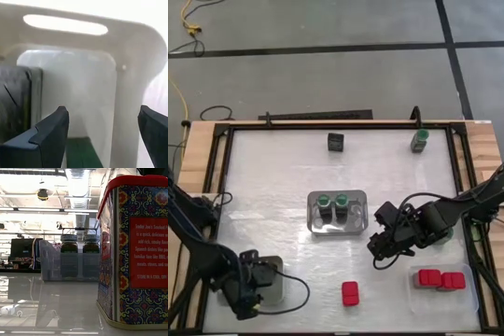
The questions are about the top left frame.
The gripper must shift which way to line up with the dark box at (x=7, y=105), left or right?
I'm going with left.
